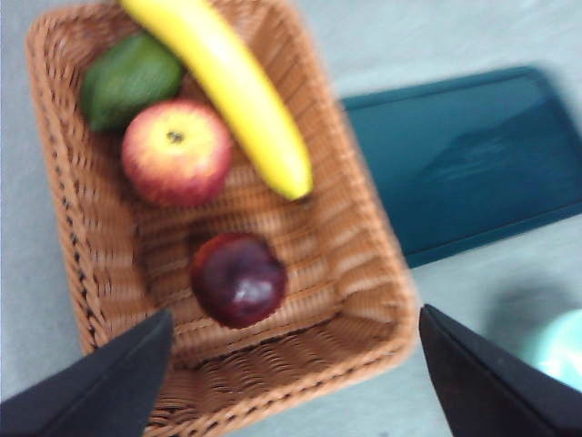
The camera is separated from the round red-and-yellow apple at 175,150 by 251 millimeters.
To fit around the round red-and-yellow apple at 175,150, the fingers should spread 66 millimeters.
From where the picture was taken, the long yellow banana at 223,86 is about 287 millimeters away.
